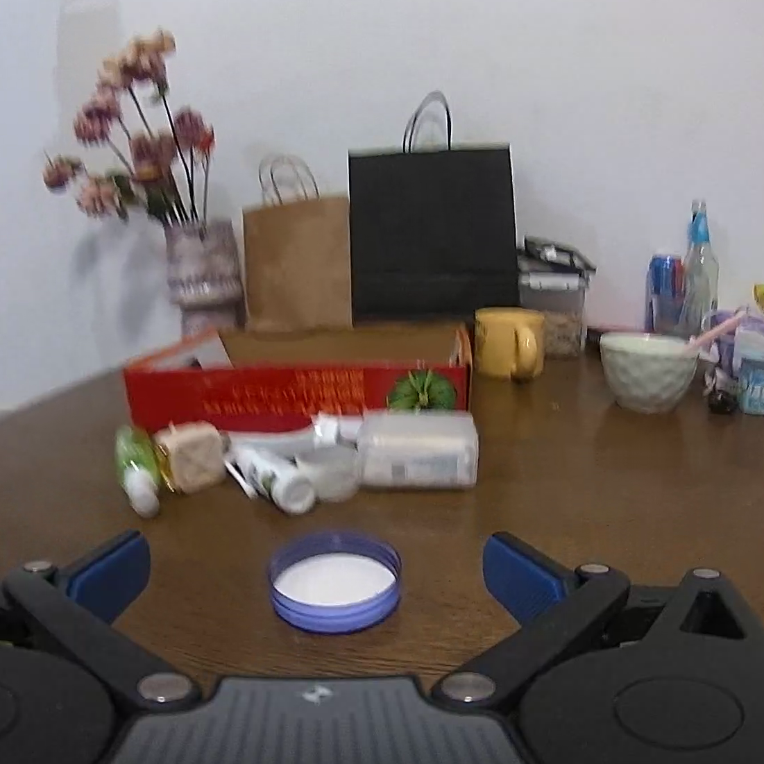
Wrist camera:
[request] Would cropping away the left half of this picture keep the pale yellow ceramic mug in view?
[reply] Yes
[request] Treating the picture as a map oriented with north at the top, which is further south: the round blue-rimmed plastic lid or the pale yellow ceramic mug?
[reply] The round blue-rimmed plastic lid
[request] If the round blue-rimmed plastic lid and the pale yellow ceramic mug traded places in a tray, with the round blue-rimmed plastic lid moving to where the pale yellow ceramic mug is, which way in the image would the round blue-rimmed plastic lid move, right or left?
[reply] Right
